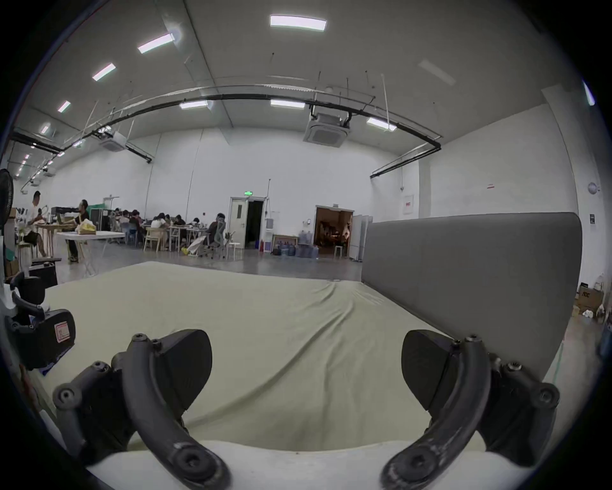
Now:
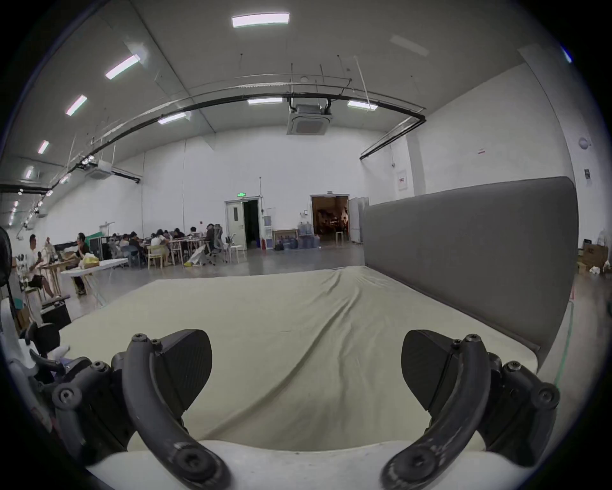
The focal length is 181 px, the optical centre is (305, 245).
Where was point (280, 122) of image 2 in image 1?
[298, 127]
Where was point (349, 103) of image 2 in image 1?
[369, 120]
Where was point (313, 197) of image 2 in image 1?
[318, 208]
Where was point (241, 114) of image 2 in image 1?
[261, 112]
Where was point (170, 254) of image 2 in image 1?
[168, 239]
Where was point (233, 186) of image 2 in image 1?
[241, 183]
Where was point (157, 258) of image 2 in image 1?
[154, 241]
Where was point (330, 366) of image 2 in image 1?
[315, 376]
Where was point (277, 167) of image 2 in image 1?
[288, 172]
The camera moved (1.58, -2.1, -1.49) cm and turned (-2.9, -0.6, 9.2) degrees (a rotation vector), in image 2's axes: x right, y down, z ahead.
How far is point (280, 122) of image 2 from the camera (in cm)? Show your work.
In image 1: (298, 127)
Lens distortion: too large to triangulate
Depth ≈ 633.8 cm
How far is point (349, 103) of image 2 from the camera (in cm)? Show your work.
In image 1: (369, 120)
Lens distortion: too large to triangulate
Depth ≈ 492.5 cm
